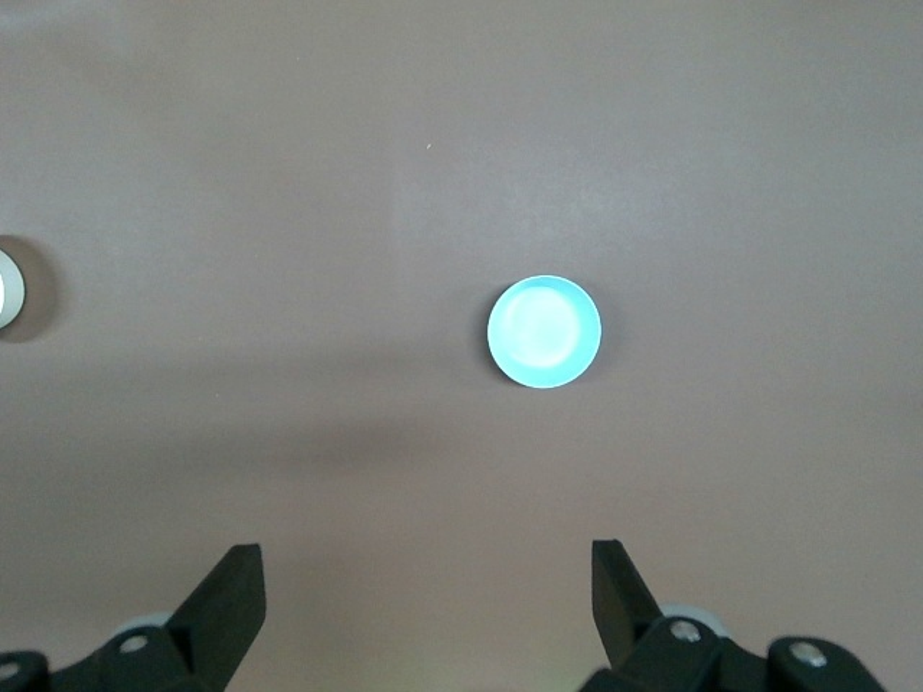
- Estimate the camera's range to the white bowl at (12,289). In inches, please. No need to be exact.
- Estimated at 24 in.
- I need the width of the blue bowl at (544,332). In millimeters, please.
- 126 mm wide.
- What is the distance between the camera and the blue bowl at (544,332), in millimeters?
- It's 627 mm away.
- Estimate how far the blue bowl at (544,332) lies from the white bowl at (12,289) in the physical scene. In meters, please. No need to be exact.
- 0.58 m
